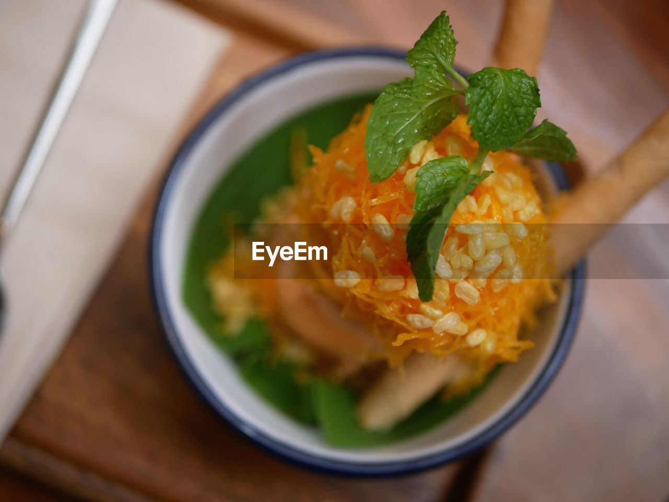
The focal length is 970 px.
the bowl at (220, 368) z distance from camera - 26.5 cm
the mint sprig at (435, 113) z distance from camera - 20.3 cm
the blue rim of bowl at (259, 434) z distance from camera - 23.9 cm
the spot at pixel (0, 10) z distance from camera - 29.1 cm
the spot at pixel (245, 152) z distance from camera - 27.6 cm
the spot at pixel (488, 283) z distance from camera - 20.8 cm
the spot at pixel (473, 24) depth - 30.5 cm
